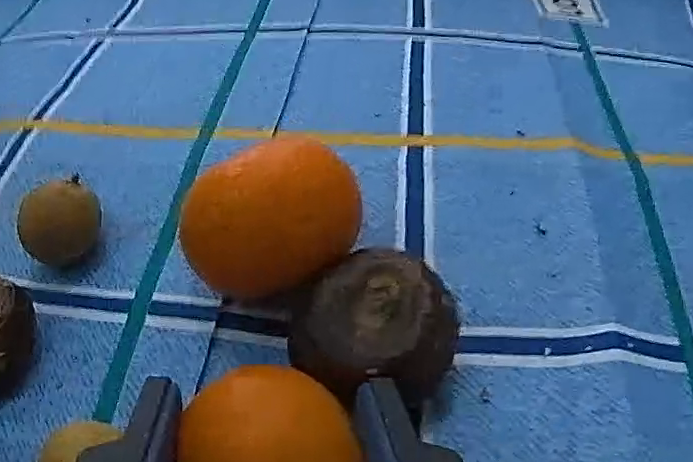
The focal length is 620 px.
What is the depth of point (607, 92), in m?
0.21
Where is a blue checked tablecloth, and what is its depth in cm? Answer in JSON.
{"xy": [558, 249], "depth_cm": 15.8}
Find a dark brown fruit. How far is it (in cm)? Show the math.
Pixel: (373, 324)
Endpoints: (315, 280), (443, 381)
Apparent size = √((443 - 315)² + (381 - 280)²) = 163 px
Real size ≈ 3.7 cm
Depth = focal length · real size / apparent size = 620 · 3.7 / 163 = 14.1 cm
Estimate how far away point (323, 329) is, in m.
0.14
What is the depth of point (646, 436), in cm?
11.5
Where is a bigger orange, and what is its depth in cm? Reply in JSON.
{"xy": [268, 216], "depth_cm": 14.0}
